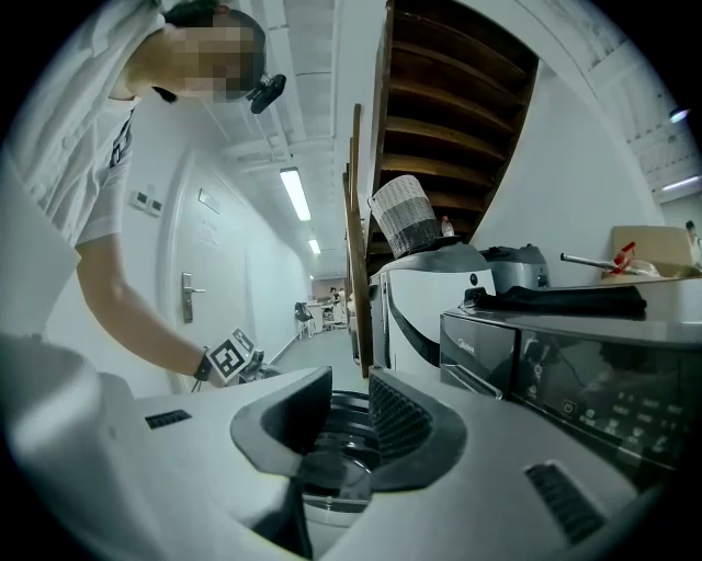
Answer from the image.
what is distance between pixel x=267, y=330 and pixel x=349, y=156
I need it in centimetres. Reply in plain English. Measured point to point, pixel x=267, y=330 and pixel x=349, y=156 are 232.3 centimetres apart.
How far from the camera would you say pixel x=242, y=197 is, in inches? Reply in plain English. The distance from the camera to pixel x=242, y=197 is 62.9 inches.
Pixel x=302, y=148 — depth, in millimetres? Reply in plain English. The estimated depth of pixel x=302, y=148 from the camera is 1475 millimetres.
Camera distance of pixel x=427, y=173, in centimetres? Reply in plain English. Pixel x=427, y=173 sits 106.5 centimetres from the camera.
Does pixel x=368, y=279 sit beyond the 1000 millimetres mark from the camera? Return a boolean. True
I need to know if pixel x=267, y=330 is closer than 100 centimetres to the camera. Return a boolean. False
